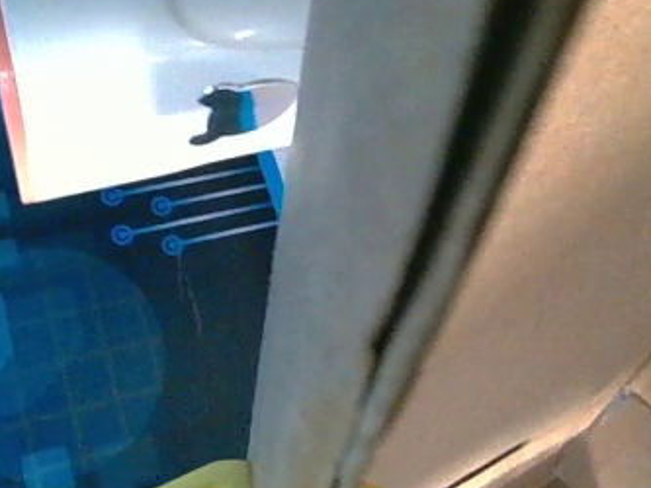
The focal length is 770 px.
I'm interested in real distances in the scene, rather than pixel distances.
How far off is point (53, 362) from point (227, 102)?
0.383 meters

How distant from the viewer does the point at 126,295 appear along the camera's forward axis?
61.4 centimetres

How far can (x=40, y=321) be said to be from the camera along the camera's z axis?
0.586 metres

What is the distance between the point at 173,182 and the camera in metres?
0.661

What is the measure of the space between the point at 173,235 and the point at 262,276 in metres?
0.084

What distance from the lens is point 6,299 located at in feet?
1.921

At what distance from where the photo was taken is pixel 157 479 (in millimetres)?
571

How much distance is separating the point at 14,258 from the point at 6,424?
0.431 ft

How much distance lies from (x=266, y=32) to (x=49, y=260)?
1.389ft

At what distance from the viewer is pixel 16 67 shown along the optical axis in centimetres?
21.0

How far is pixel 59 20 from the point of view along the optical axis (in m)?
0.209

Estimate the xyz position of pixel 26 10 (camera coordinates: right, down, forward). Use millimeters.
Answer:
(-83, -65, 204)

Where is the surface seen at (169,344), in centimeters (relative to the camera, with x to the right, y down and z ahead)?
(-12.6, 8.1, 60.9)

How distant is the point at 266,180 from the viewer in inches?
26.77

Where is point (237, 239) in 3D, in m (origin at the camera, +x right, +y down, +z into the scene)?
(-0.077, -0.004, 0.660)

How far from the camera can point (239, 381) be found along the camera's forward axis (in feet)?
2.021

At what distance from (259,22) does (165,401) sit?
416mm

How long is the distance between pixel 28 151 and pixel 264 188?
1.435 ft
